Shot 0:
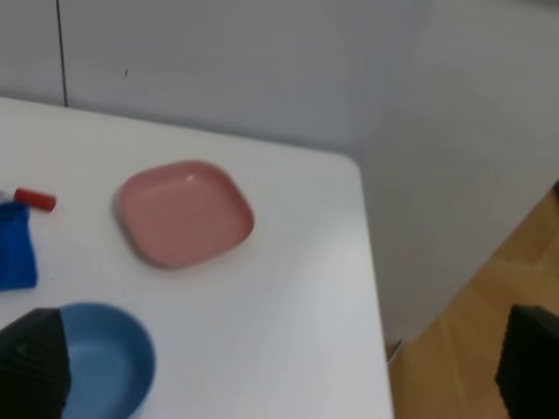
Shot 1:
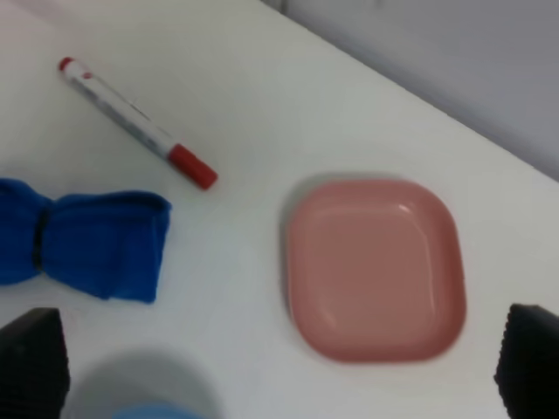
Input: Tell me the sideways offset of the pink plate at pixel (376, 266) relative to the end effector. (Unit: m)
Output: Around 0.076 m right.
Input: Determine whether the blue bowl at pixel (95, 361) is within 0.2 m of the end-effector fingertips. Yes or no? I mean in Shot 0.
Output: no
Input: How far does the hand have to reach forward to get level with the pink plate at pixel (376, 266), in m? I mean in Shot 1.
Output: It's 0.250 m.
